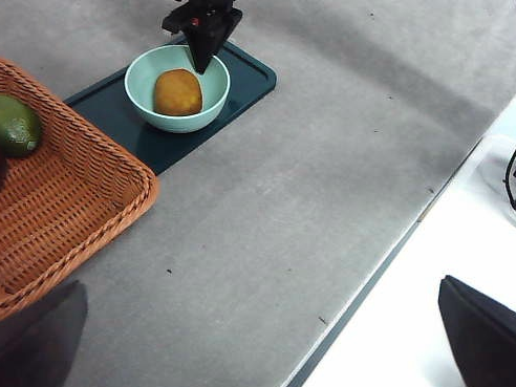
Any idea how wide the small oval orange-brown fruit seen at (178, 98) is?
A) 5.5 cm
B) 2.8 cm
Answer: A)
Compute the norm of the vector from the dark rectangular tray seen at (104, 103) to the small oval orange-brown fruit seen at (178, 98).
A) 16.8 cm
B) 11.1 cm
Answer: B)
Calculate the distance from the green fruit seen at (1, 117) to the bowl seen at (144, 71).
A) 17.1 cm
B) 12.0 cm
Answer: A)
